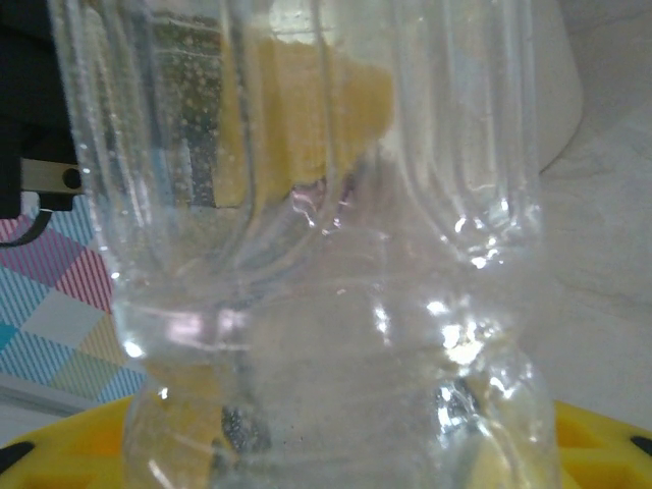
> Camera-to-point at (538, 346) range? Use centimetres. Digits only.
33.4
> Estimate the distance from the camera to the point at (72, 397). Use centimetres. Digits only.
68.4
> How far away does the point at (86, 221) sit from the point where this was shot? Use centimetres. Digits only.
57.7
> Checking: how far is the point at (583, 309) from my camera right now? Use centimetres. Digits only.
32.6
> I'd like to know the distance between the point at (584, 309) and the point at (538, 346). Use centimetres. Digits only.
4.8
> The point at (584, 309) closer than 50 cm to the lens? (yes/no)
Yes
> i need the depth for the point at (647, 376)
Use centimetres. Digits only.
27.5
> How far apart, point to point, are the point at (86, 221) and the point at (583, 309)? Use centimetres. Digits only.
61.7
